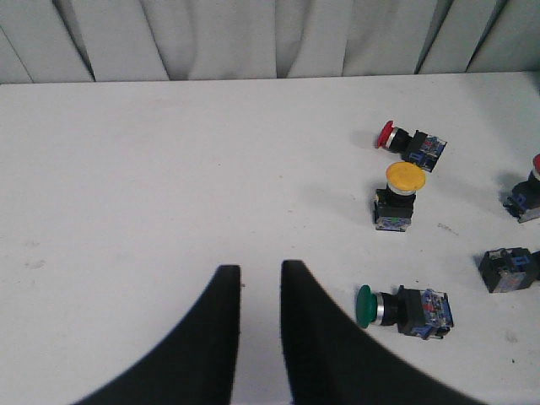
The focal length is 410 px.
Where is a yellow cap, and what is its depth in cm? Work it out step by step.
Position in the image: (406, 176)
Edges: (386, 176), (424, 176)
Apparent size = 424 − 386 = 38 px
True size ≈ 3.7 cm
Distance = focal length × true size ÷ apparent size = 410 × 3.7 ÷ 38 = 39.9 cm
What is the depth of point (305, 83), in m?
0.64
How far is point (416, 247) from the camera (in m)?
0.44
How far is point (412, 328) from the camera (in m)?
0.36
